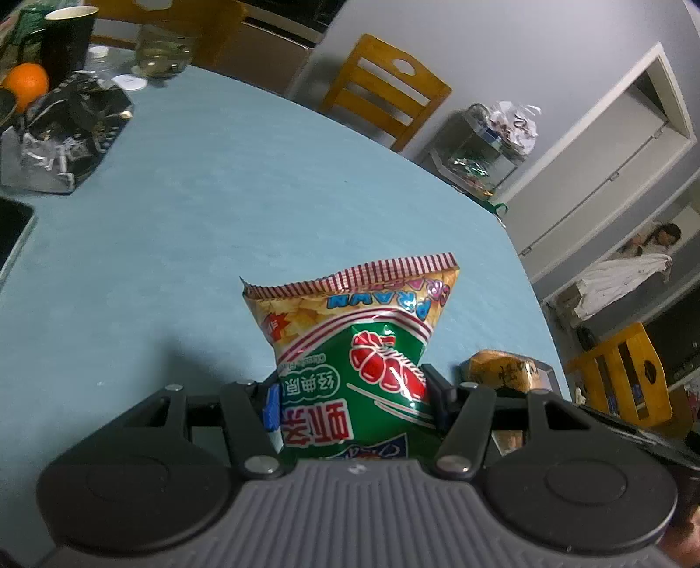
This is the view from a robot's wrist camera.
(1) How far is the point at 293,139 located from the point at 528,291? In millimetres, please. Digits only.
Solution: 531
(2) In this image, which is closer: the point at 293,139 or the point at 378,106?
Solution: point at 293,139
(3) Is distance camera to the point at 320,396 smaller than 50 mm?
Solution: No
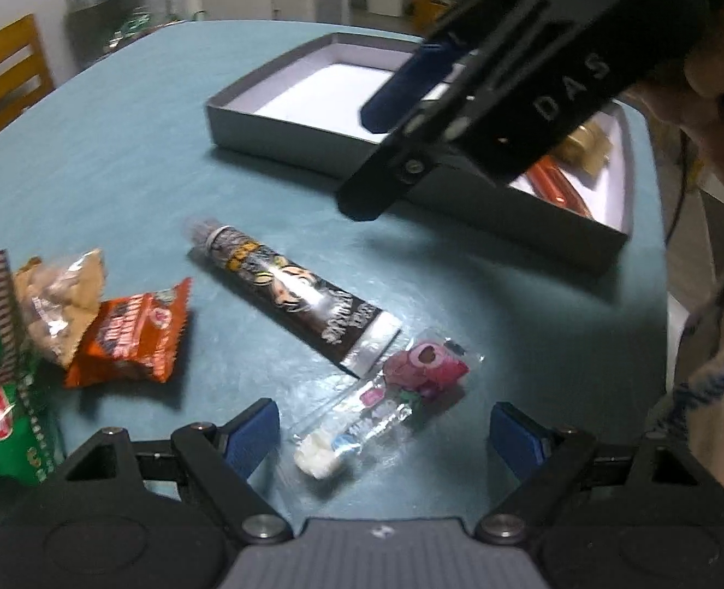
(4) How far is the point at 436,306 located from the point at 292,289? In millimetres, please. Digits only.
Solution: 71
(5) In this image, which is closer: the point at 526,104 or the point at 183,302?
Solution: point at 526,104
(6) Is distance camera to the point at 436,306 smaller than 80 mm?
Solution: No
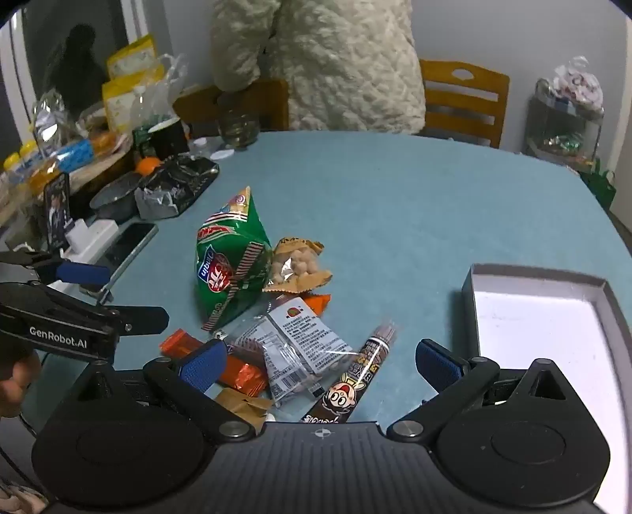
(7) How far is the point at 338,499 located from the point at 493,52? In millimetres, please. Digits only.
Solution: 1494
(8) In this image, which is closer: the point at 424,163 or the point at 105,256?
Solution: point at 105,256
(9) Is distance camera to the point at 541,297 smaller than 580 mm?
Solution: Yes
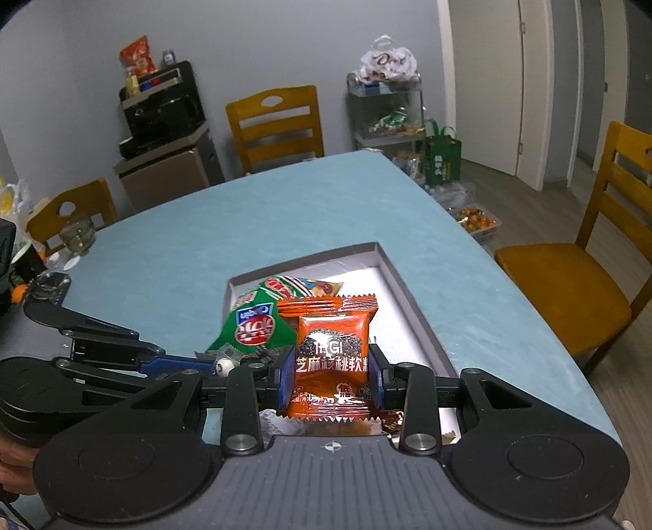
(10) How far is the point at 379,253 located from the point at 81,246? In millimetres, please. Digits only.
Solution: 735
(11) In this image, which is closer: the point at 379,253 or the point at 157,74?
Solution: point at 379,253
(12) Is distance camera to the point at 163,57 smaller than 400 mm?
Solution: No
